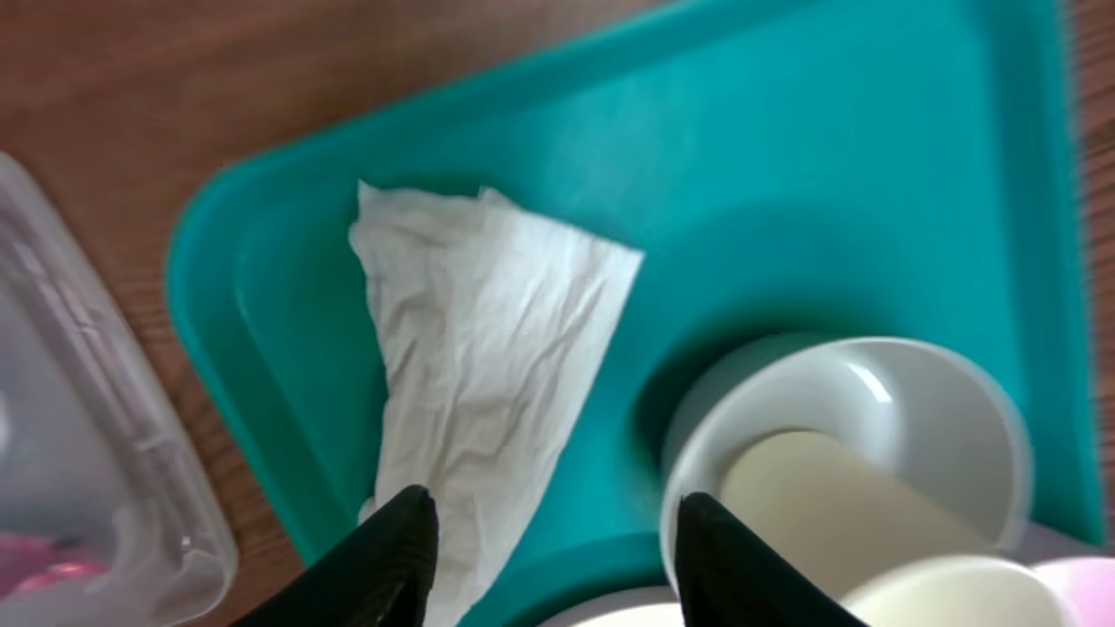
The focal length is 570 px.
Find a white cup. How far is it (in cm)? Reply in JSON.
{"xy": [966, 591], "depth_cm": 14.4}
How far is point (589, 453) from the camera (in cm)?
22.3
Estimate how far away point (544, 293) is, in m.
0.181
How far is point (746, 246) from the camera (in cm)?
20.4
